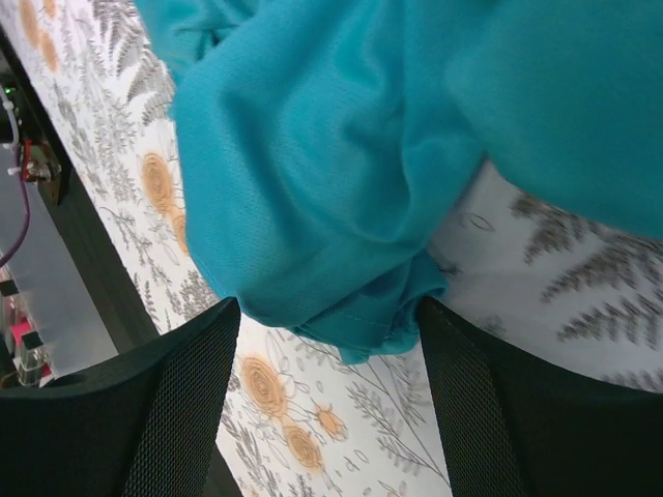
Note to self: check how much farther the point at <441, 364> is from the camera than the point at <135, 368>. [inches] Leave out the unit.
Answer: 1.4
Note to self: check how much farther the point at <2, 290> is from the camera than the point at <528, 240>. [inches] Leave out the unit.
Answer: 24.3
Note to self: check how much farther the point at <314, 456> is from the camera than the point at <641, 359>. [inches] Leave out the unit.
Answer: 4.8
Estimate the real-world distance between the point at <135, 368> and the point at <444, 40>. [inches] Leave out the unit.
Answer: 3.8
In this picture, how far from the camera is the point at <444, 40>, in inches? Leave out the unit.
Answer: 3.6
